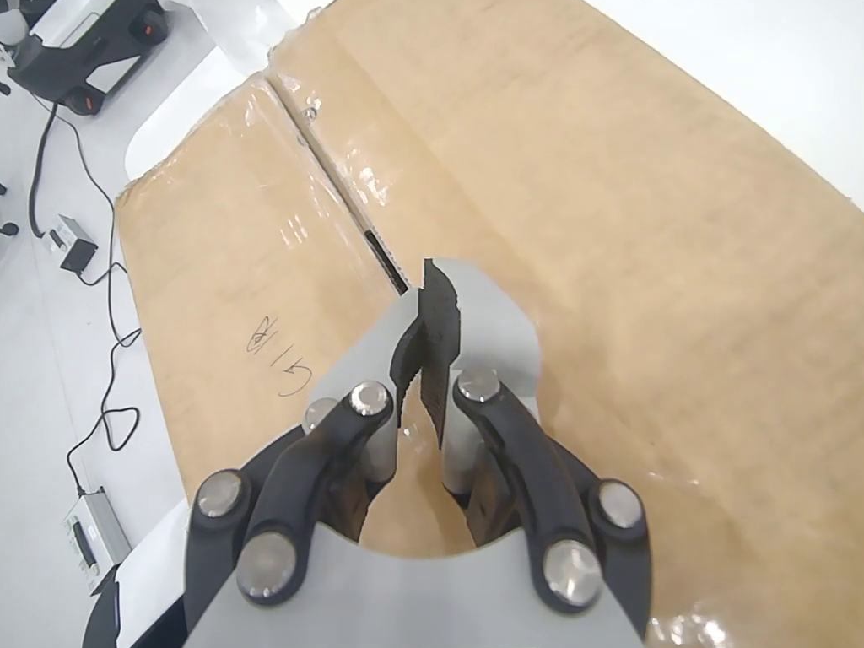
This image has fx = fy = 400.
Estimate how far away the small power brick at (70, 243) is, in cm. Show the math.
Physical size ≈ 14.7 cm
Edges: (59, 263), (80, 227)
Size in the image = √((80 − 59)² + (263 − 227)²) = 42 px
Depth = focal length × physical size ÷ size in the image = 400 × 14.7 ÷ 42 = 140.0 cm
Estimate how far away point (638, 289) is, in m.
0.12
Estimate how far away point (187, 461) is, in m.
0.15
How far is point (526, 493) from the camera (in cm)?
6.7
